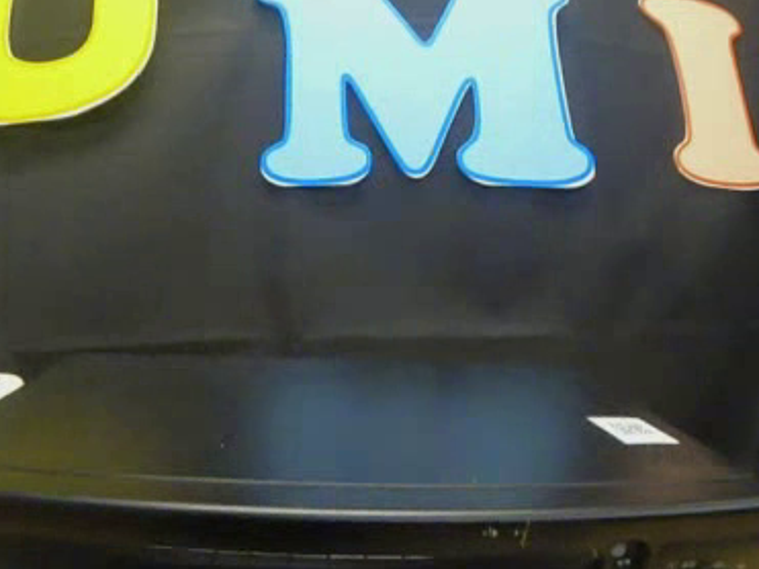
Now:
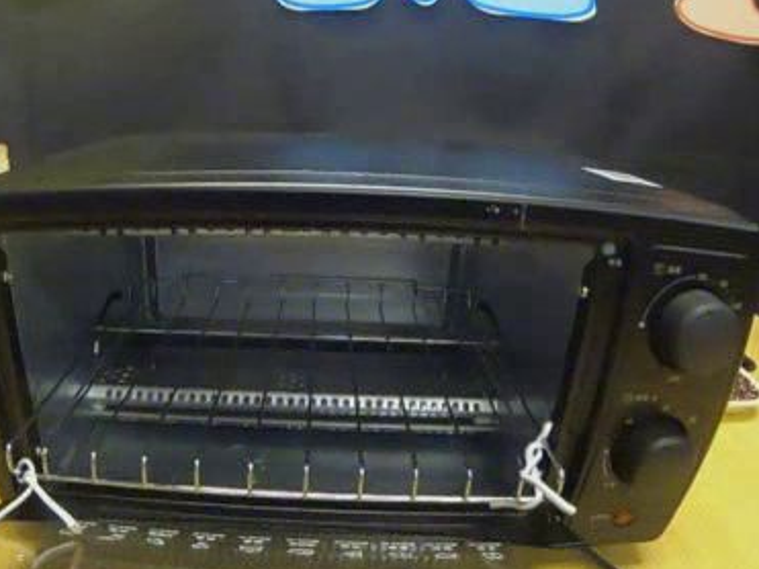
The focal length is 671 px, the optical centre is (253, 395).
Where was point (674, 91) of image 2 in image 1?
[672, 254]
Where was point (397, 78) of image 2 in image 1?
[386, 261]
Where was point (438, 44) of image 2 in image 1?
[429, 220]
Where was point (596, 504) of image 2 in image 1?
out of view
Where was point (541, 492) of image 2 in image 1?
out of view
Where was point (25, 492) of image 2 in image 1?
out of view
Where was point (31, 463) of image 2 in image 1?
out of view
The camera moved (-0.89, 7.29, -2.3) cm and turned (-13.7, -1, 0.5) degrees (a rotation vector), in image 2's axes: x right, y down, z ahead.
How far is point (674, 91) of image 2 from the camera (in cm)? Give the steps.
Same point in image 1: (672, 254)
Lens distortion: too large to triangulate
Estimated depth ≈ 58.5 cm
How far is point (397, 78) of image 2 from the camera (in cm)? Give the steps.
Same point in image 1: (386, 261)
Lens distortion: too large to triangulate
Estimated depth ≈ 61.9 cm
